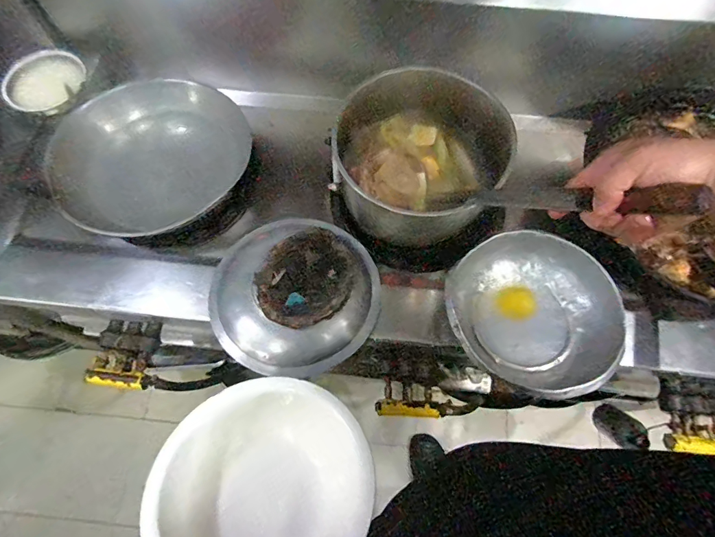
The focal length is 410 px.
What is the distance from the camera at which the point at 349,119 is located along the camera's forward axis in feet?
2.218

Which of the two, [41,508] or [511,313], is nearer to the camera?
[511,313]

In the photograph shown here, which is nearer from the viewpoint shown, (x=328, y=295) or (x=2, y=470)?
(x=328, y=295)

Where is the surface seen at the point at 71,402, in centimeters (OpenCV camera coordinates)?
(-94.1, 43.9, 136.3)

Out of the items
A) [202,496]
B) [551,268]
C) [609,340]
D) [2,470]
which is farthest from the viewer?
[2,470]

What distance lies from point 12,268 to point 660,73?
1.230m

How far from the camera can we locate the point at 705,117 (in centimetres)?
76.9

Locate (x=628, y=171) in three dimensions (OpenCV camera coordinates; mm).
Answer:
(236, -84, 360)

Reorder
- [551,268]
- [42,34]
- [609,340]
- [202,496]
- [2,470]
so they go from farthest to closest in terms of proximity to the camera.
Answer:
[2,470]
[42,34]
[551,268]
[609,340]
[202,496]

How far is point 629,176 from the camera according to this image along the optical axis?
0.361 metres

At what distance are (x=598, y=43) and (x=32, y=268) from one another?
1122 millimetres

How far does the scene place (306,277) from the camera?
678 millimetres

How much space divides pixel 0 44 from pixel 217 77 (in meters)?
0.413

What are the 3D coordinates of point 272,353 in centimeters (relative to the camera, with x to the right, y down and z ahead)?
(-14.3, 14.4, 69.7)

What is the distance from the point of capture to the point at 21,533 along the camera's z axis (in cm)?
119.6

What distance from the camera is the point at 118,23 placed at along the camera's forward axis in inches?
33.55

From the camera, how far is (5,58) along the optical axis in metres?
0.834

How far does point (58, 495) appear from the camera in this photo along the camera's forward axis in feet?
4.185

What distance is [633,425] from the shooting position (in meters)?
0.852

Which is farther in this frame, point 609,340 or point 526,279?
point 526,279

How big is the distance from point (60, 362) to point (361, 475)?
4.370ft

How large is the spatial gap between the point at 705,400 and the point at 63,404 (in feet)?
5.562

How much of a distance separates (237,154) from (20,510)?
1247 millimetres
